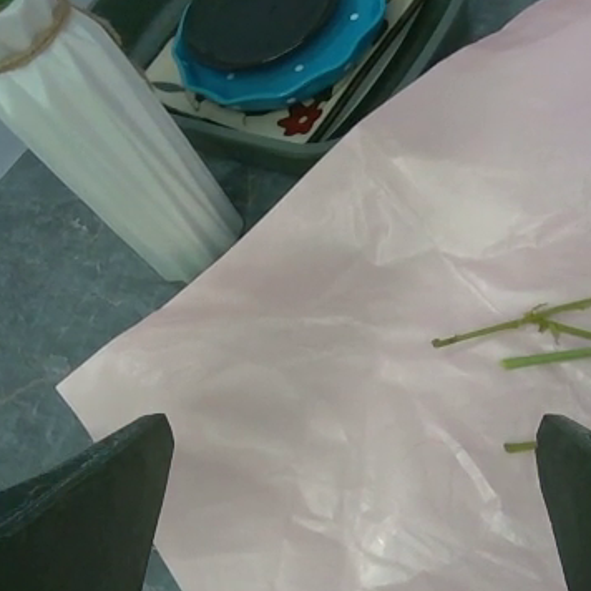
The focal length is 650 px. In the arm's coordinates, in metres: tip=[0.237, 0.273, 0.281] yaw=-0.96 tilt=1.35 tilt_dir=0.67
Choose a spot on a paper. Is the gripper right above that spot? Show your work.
Paper: at (354, 538)
Where the gripper would land: (476, 575)
Gap right in the image ≈ -0.073 m
Gap up in the image ≈ 0.026 m
Image right, in the arm's axes = (cos(yaw), sin(yaw)) = (cos(-0.96), sin(-0.96)) = (0.574, -0.819)
Image up, in the arm's axes = (-sin(yaw), cos(yaw)) = (0.819, 0.574)
Move = gap right * image right + gap up * image up = -0.073 * (0.574, -0.819) + 0.026 * (0.819, 0.574) = (-0.021, 0.075) m
New position = tip + move = (0.237, 0.273) + (-0.021, 0.075) = (0.216, 0.348) m
Length of the move = sqrt((-0.021)^2 + 0.075^2) = 0.078 m
Lined up (within 0.02 m)? 0.078 >= 0.02, so no
